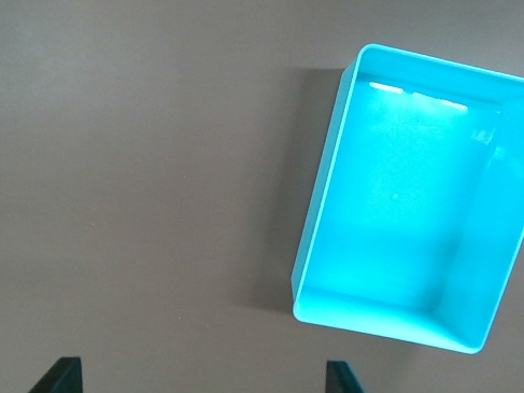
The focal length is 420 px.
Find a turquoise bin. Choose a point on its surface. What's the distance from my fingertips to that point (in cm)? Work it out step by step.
Where the fingertips would meet: at (207, 369), depth ≈ 16.4 cm
Turquoise bin: at (439, 151), depth ≈ 55.8 cm
Forward = object depth - fingertip depth = 55.8 - 16.4 = 39.4 cm
Right of the fingertips ≈ 28.6 cm
Down from the fingertips ≈ -15.0 cm
Distance = √(forward² + right² + down²) = √(39.4² + 28.6² + (-15.0)²) = 50.9 cm
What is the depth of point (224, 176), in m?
0.562
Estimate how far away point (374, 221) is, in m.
0.577
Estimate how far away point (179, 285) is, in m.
0.594
